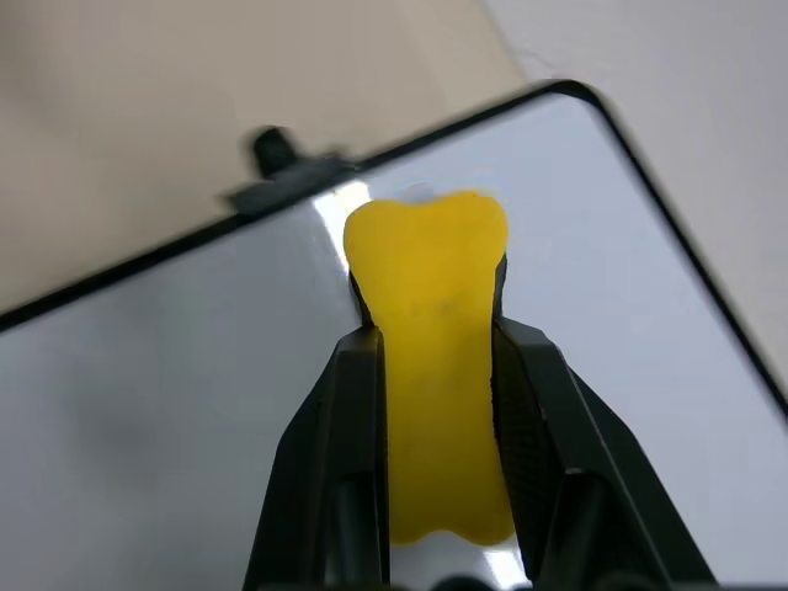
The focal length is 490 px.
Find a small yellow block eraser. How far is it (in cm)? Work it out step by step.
Pixel: (422, 261)
Edge pixels: (424, 204), (431, 531)
Size in the image = sqrt((431 - 424)^2 + (531 - 204)^2) = 327 px
Actual size ≈ 6.4 cm
Depth = focal length * actual size / size in the image = 490 * 6.4 / 327 = 9.6 cm
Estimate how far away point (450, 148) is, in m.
0.12
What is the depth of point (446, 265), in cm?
9.7
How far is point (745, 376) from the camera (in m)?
0.12
